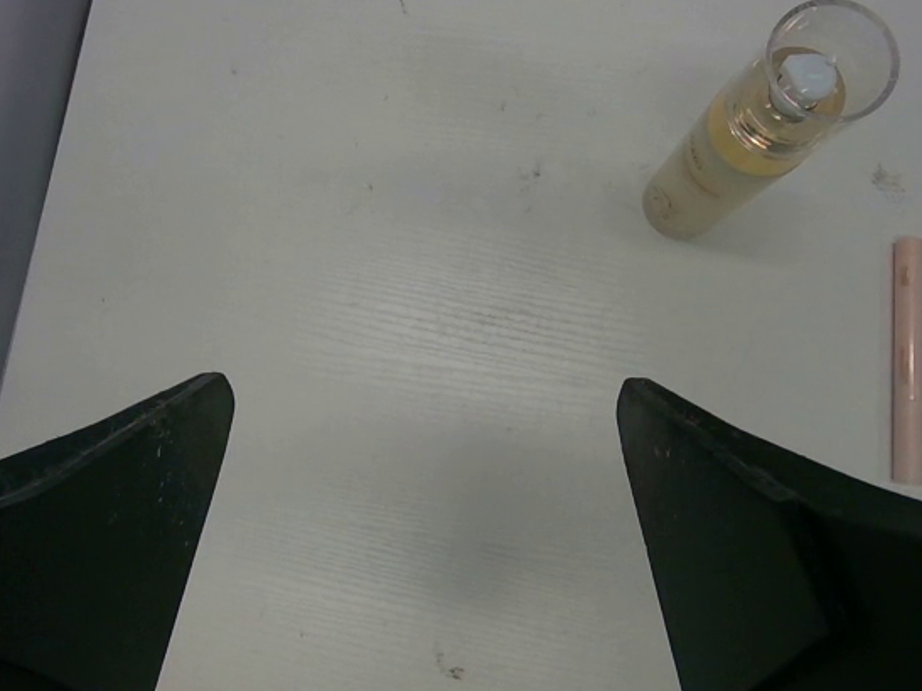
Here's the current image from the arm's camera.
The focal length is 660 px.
Is the bottle seen at x=823, y=74 still farther away than 17 centimetres along the line the tool tip is pointing? Format: JSON
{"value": false}
how much left or right till im lined up with the pink pencil-like stick seen at x=911, y=248
Measure in cm. Roughly is fine. Format: JSON Positive means right.
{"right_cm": 25}
How far do the fingertips need to slide left or right to match up with the bottle seen at x=823, y=74 in cm? Roughly is fine. Format: JSON Positive means right.
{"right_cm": 13}
How far should the end effector advance along its axis to be level with the pink pencil-like stick seen at x=911, y=248 in cm? Roughly is fine. Format: JSON
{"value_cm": 17}
